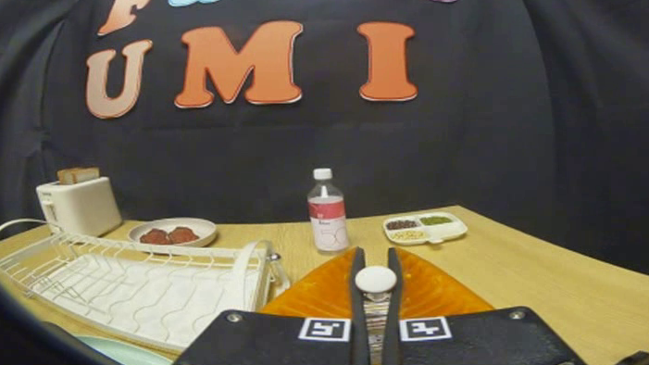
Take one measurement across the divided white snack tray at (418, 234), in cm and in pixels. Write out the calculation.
True span ≈ 16.4 cm
Edge pixels: (384, 229), (467, 226)
Apparent span = sqrt((467 - 384)^2 + (229 - 226)^2) = 83 px
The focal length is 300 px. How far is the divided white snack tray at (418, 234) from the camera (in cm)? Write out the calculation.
Depth = focal length * true span / apparent span = 300 * 16.4 / 83 = 59.3 cm
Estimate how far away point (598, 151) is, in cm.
68.1
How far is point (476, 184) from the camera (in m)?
0.834
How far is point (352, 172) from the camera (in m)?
0.769
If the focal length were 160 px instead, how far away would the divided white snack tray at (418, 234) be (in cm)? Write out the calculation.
Depth = focal length * true span / apparent span = 160 * 16.4 / 83 = 31.6 cm
